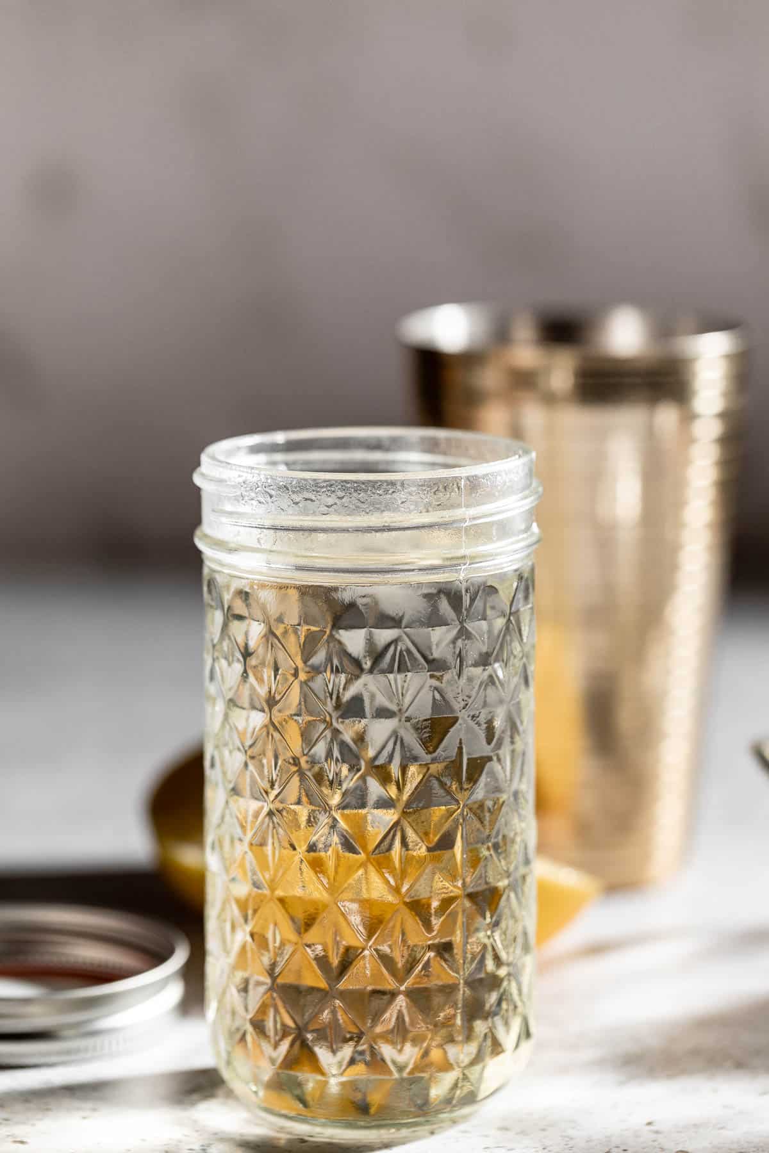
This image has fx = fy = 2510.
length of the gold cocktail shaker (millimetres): 147
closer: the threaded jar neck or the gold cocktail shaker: threaded jar neck
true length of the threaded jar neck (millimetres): 67
